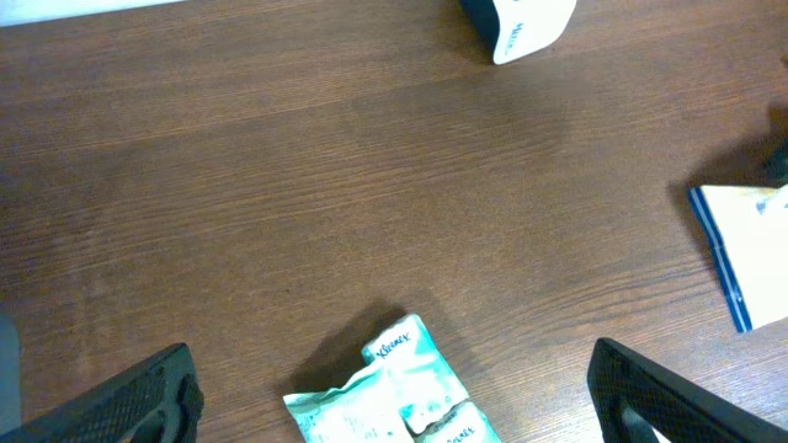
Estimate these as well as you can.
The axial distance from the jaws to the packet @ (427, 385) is 15 centimeters.
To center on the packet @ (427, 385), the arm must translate right.
